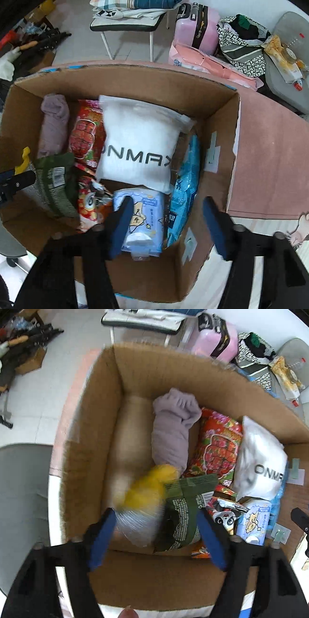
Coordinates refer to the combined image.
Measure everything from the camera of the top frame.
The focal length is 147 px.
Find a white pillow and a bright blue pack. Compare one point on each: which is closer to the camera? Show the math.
White pillow: at (140, 147), depth ≈ 16.1 cm
Bright blue pack: at (188, 176), depth ≈ 19.6 cm
Comparison: 16.1 < 19.6
Answer: white pillow
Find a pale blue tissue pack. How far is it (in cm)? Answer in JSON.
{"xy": [145, 226], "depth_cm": 19.1}
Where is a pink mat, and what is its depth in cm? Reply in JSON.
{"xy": [283, 152], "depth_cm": 23.8}
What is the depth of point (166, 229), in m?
0.202
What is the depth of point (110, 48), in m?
0.928
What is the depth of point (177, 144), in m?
0.221
